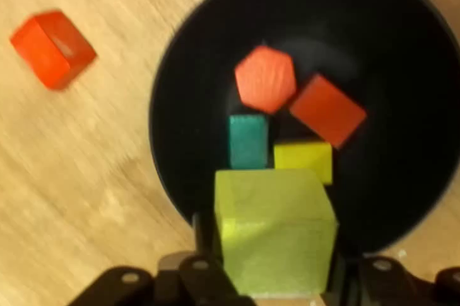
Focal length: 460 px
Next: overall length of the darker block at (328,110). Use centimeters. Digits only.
4.0
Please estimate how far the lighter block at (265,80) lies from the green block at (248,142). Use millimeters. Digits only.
39
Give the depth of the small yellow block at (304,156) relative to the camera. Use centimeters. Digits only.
29.0
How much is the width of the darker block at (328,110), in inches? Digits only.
1.1
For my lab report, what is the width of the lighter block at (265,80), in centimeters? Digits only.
3.9
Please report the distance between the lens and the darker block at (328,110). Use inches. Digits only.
10.7
